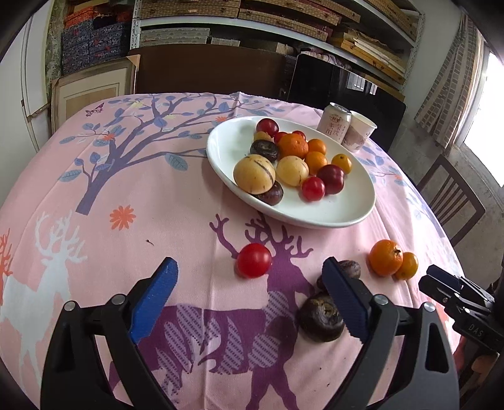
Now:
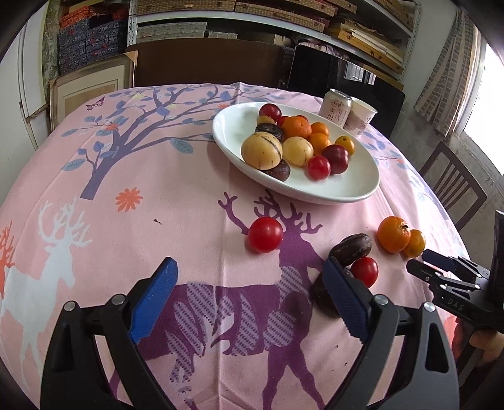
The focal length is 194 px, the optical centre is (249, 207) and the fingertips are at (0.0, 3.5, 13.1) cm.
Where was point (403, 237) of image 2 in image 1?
[395, 261]
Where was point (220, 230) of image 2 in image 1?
[211, 253]
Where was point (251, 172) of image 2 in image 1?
[243, 195]
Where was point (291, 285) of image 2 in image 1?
[277, 310]
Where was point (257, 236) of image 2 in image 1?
[246, 262]
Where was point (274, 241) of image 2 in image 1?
[262, 268]
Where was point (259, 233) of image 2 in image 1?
[248, 259]
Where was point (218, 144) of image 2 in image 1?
[211, 164]
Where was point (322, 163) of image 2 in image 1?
[316, 184]
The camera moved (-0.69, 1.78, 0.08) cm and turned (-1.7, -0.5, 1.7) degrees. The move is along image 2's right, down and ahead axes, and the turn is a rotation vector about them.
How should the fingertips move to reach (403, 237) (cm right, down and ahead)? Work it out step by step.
Match in image 1: (395, 261)
Lens distortion: too large to triangulate
Depth by eye ~ 16.9 cm
Right of the camera ~ 17.6 cm
Down from the camera ~ 3.4 cm
From the fingertips = (right, down, depth) - fingertips = (17.6, 3.4, 16.9) - (0.0, 3.5, 13.1) = (17.6, -0.1, 3.8) cm
Would the fingertips close on that exact spot? no
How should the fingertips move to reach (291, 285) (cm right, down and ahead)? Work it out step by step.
Match in image 1: (277, 310)
Lens distortion: too large to triangulate
Depth by eye ~ 15.2 cm
Right of the camera ~ 3.5 cm
Down from the camera ~ 6.5 cm
From the fingertips = (right, down, depth) - fingertips = (3.5, 6.5, 15.2) - (0.0, 3.5, 13.1) = (3.5, 3.0, 2.1) cm
Would the fingertips close on that exact spot? no
